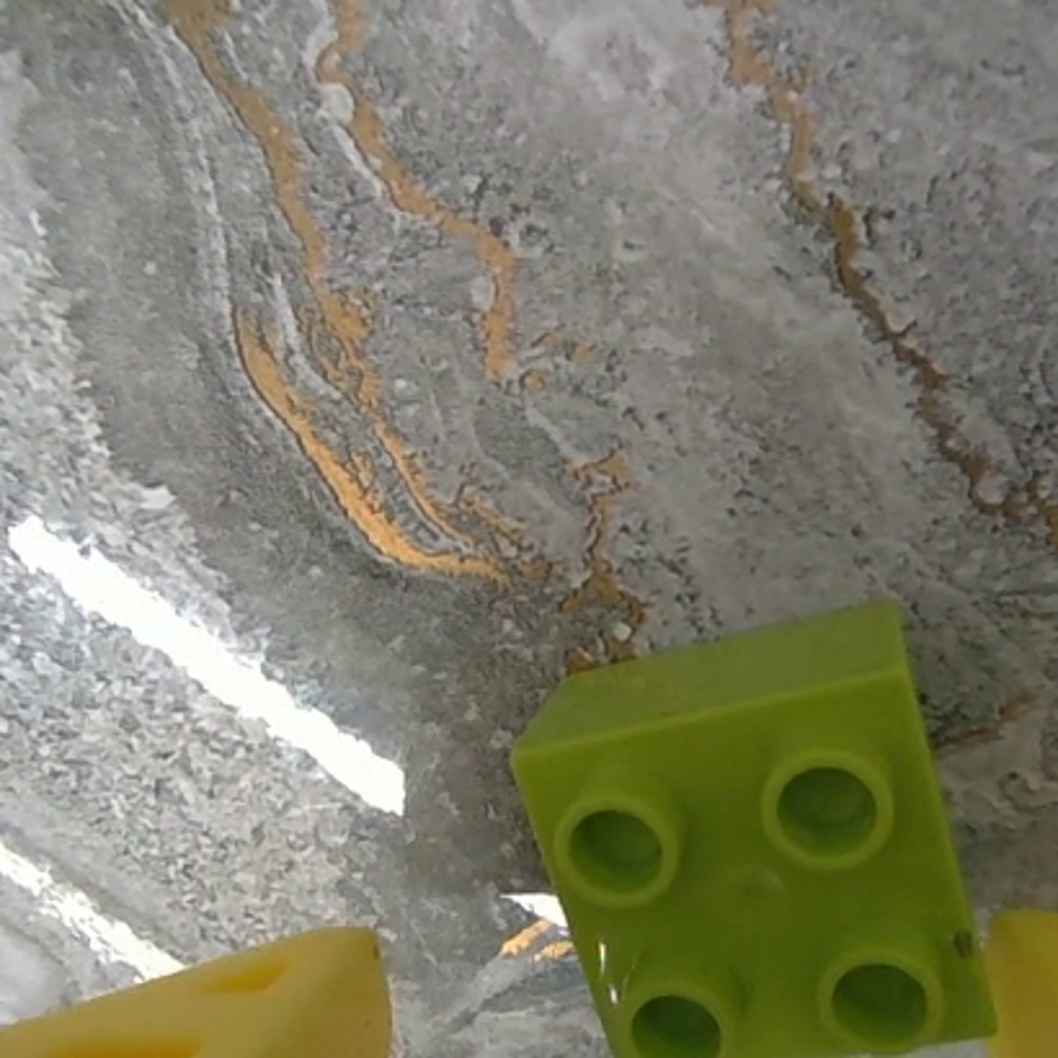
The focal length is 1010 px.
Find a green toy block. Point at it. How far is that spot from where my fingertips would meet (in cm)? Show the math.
Where the fingertips would meet: pixel (683, 965), depth ≈ 9.3 cm
Green toy block: pixel (734, 801), depth ≈ 7.7 cm
Ahead = object depth − fingertip depth = 7.7 − 9.3 = -1.6 cm
Right of the fingertips ≈ 0.4 cm
Down from the fingertips ≈ -1.9 cm
Total distance = √(ahead² + right² + down²) = √((-1.6)² + 0.4² + (-1.9)²) = 2.5 cm
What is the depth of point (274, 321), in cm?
9.3
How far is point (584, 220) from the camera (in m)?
0.086
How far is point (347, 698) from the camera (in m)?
0.102
